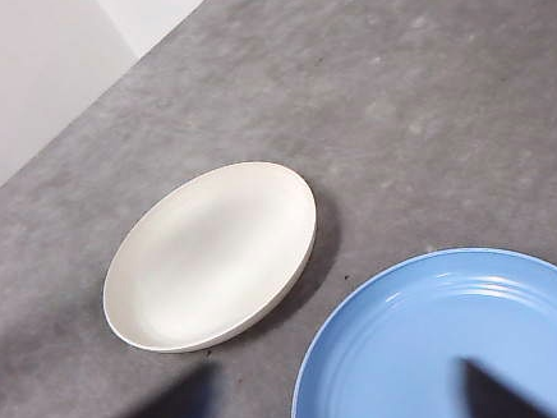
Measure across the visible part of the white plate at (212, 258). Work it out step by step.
True span ≈ 19.5 cm
Opposite edges: (111, 325), (311, 192)
Apparent span = √((311 - 111)² + (325 - 192)²) = 240 px
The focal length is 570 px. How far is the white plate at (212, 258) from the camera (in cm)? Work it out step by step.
Distance from the camera = focal length × true span / apparent span = 570 × 19.5 / 240 = 46.3 cm
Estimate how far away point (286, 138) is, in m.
0.59
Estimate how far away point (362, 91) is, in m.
0.59
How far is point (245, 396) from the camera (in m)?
0.41
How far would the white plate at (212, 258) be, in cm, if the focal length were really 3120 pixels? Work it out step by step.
Distance from the camera = focal length × true span / apparent span = 3120 × 19.5 / 240 = 253.5 cm
